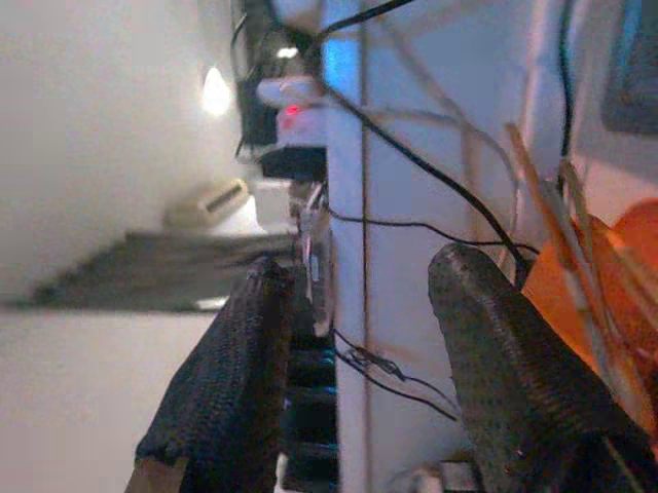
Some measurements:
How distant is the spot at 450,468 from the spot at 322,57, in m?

0.49m.

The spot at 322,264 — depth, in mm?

416mm.

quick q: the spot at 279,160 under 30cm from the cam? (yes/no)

No.

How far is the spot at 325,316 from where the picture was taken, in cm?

44cm.

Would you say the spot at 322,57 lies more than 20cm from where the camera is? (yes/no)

Yes.

